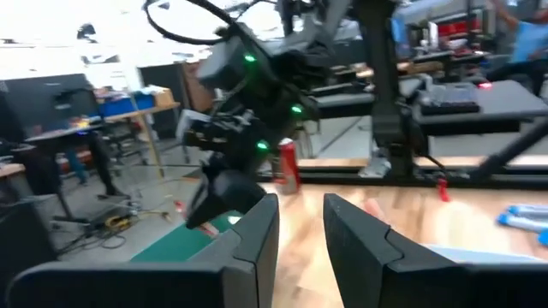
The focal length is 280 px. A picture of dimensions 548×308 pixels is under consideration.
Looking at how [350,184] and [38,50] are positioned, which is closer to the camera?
[350,184]

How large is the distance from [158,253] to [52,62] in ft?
16.470

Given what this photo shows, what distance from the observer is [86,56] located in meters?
4.323

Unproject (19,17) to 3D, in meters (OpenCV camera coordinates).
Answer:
(-3.498, -1.893, 3.748)

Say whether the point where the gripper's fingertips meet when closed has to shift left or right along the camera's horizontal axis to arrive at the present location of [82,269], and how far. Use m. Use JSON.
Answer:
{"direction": "left", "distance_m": 0.035}

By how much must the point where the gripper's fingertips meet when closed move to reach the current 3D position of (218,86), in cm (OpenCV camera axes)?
(-7.0, -9.1, 17.7)

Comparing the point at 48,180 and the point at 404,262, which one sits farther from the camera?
the point at 48,180

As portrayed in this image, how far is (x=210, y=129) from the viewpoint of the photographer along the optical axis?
0.965 feet

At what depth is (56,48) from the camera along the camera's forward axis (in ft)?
13.327

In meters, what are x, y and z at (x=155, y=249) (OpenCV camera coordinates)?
(-0.173, 0.132, 0.393)

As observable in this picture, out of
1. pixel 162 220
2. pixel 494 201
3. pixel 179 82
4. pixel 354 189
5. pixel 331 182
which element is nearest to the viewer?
pixel 494 201

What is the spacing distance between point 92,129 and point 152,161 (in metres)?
2.123

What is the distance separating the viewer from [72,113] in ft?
9.021

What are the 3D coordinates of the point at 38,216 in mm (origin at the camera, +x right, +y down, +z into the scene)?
(-1912, 486, 2208)

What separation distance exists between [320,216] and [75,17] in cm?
531.2

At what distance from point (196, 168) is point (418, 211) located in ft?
13.296

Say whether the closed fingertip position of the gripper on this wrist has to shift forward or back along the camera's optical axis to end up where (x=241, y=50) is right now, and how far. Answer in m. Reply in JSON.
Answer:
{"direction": "forward", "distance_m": 0.166}

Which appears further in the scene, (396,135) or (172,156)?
(172,156)

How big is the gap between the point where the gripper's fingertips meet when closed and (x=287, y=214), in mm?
471

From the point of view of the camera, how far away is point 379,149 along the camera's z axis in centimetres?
72.7

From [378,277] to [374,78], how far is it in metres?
0.522

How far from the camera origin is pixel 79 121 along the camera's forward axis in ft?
9.634

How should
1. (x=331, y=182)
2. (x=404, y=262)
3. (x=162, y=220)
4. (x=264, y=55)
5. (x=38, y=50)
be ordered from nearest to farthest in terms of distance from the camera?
(x=404, y=262), (x=264, y=55), (x=331, y=182), (x=162, y=220), (x=38, y=50)

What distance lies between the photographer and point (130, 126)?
497.7 centimetres

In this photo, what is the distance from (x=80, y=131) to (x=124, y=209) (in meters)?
0.960

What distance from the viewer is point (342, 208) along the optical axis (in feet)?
0.293

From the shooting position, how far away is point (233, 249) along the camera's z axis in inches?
2.48
